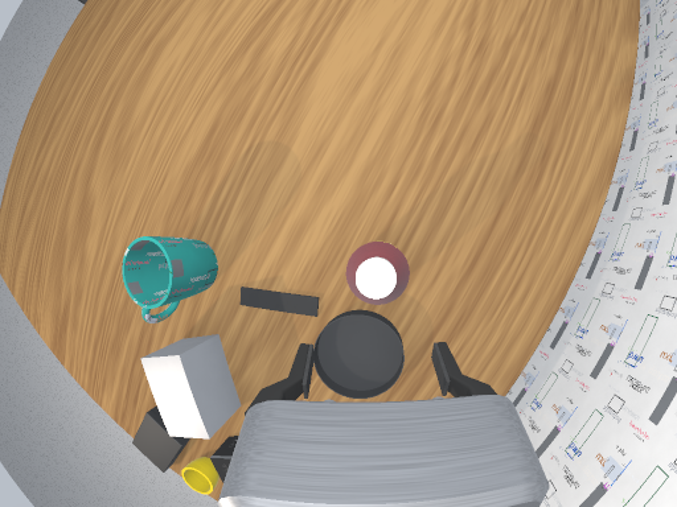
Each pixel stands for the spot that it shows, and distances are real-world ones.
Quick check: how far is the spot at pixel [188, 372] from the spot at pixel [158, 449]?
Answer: 23.5 cm
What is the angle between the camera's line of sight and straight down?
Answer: 9 degrees
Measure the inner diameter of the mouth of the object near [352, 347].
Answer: 9.7 cm
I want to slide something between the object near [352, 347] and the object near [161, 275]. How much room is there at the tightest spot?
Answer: 14.6 cm
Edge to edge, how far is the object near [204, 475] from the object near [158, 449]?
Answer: 2.3 cm
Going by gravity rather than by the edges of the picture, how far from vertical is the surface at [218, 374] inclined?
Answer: 0 degrees
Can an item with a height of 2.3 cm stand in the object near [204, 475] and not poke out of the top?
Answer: yes
